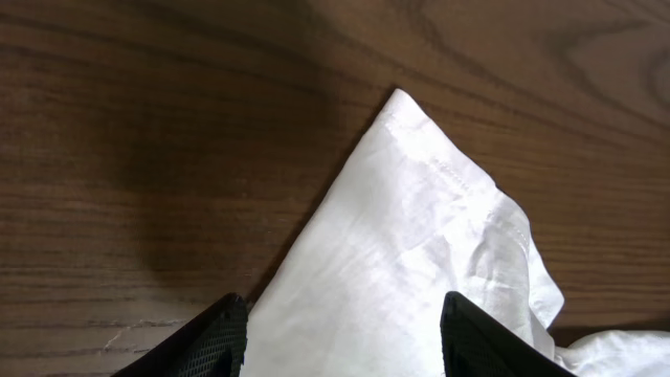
Measured from the camera, the spot at (322, 52) is 6.6 inches away.
The z-distance from the camera to the spot at (494, 56) is 8.1 inches.
Along the camera's viewing axis, the spot at (176, 282) is 5.7 inches out.
Along the viewing axis, the spot at (358, 356) lies beyond the spot at (19, 78) by 1.7 inches.
